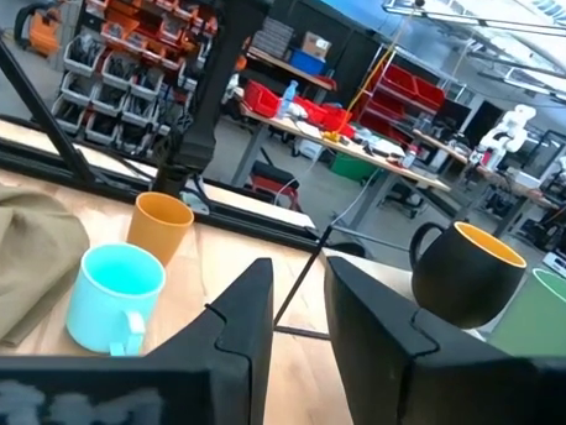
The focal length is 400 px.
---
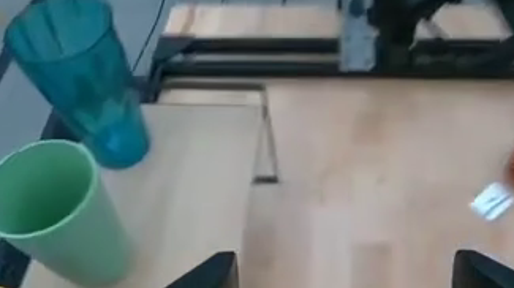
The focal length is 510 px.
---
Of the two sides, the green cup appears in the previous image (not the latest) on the right.
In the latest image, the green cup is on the left.
